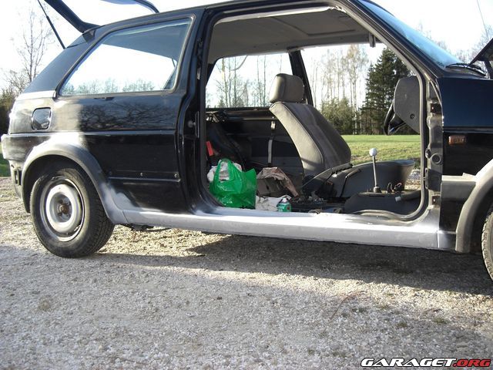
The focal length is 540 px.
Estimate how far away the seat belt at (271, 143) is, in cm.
397.9
